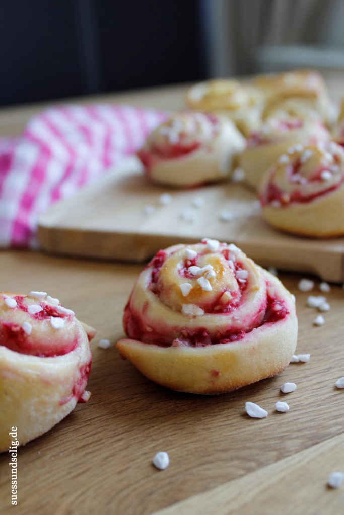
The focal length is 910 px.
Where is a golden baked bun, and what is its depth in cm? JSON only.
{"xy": [208, 320], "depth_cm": 36.6}
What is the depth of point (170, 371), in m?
0.37
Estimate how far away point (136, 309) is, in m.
0.38
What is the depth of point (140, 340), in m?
0.38
